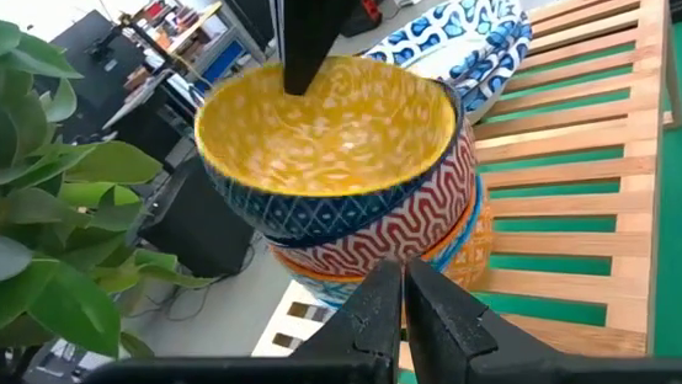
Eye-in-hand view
camera to the surface at (x=255, y=46) distance pls
Answer in meters.
4.9m
camera to the surface at (x=404, y=16) distance pls
Answer in meters.
3.4m
camera to the surface at (x=246, y=32) distance pls
Answer in meters.
4.8m
camera to the surface at (x=144, y=117) distance pls
Answer in meters.
2.9m
camera to the surface at (x=182, y=76) distance pls
Answer in meters.
3.2m
camera to the surface at (x=234, y=342) distance pls
Answer in meters.
2.0m
Is the surface at (x=469, y=308) more distant from the camera than 0.04m?
yes
What's the spatial distance between the surface at (x=144, y=117) and the surface at (x=246, y=32) (meters)?
2.3m
